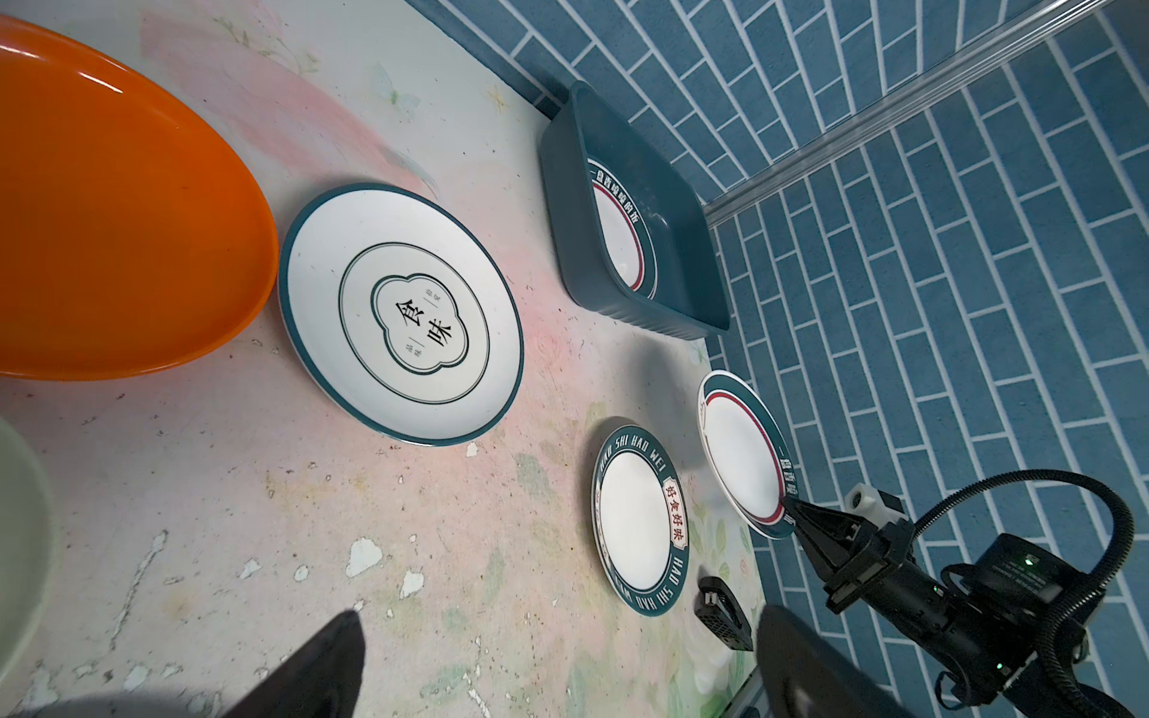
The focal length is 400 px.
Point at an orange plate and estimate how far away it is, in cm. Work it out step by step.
Pixel: (141, 245)
Edges: (139, 74), (139, 373)
Span in the image = 373 - 74 = 299 px
Real span ≈ 14.0 cm
Distance from the camera = focal length × real span / span in the image = 400 × 14.0 / 299 = 18.7 cm
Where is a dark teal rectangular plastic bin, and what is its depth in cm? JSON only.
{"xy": [620, 148], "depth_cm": 53.9}
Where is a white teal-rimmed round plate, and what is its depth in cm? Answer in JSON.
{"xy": [401, 315], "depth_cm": 28.7}
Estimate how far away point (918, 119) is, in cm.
61.0
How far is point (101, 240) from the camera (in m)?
0.184
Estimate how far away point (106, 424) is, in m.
0.175
